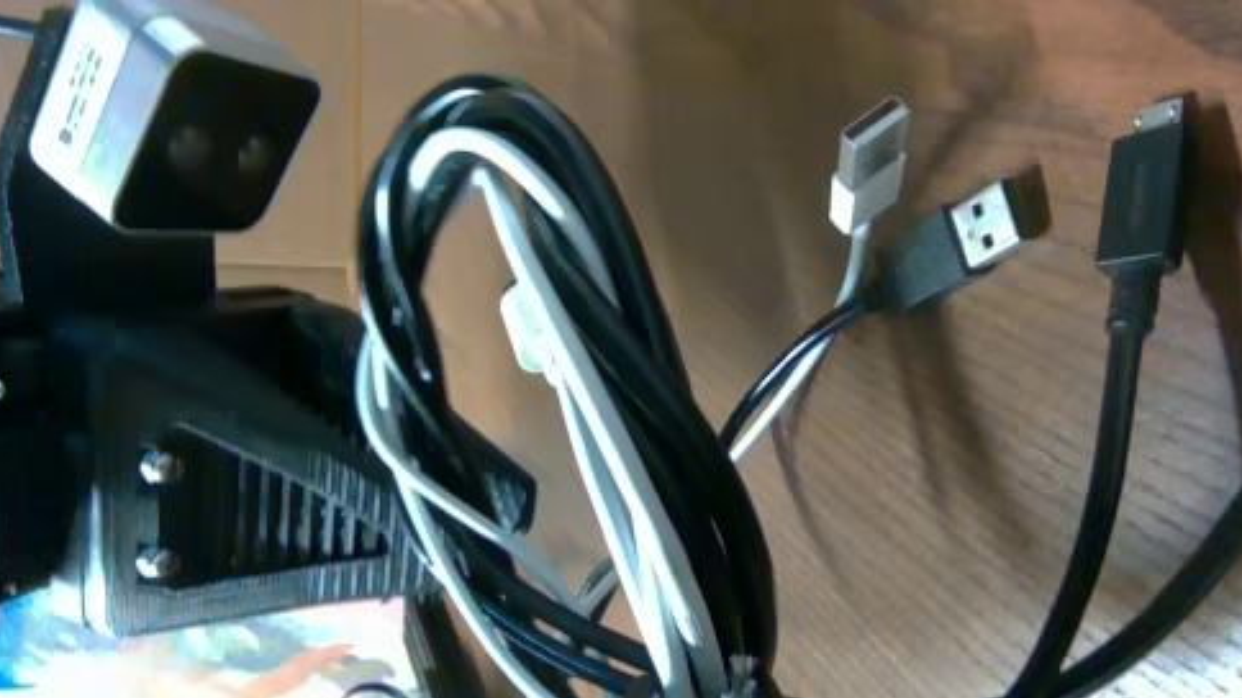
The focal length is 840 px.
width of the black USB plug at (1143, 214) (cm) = 1
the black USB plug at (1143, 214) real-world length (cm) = 3
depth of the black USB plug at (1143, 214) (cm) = 12
